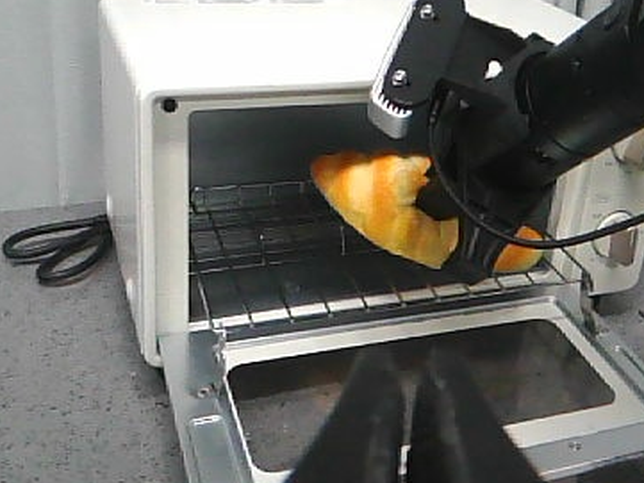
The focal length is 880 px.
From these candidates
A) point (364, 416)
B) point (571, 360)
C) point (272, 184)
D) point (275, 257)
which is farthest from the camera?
point (272, 184)

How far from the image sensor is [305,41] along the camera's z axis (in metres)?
0.551

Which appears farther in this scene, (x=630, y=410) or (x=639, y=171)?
(x=639, y=171)

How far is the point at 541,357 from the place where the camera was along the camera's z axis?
0.564 meters

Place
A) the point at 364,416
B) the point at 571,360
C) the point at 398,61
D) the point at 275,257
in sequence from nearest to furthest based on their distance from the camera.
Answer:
the point at 364,416 → the point at 398,61 → the point at 571,360 → the point at 275,257

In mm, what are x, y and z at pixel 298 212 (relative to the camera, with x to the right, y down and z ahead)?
(-18, -23, 697)

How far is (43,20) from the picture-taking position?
0.707m

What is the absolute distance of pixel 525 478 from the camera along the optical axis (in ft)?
0.269

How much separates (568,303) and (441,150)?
0.224 m

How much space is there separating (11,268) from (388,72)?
389 mm

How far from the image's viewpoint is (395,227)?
52.5cm

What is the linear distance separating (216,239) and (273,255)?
1.81 inches

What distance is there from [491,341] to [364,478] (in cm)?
50.7

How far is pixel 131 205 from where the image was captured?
53.7cm

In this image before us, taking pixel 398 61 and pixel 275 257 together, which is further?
pixel 275 257

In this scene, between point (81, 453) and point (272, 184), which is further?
point (272, 184)

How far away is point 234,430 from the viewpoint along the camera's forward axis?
0.483m

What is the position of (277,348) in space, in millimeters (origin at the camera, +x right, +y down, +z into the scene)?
(-26, 64, 544)

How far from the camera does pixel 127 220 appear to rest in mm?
566

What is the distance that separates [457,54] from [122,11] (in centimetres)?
27.2

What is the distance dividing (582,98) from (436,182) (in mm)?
135

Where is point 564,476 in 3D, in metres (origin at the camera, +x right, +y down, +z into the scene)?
(0.129, 0.124, 0.470)

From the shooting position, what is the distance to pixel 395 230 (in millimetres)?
525
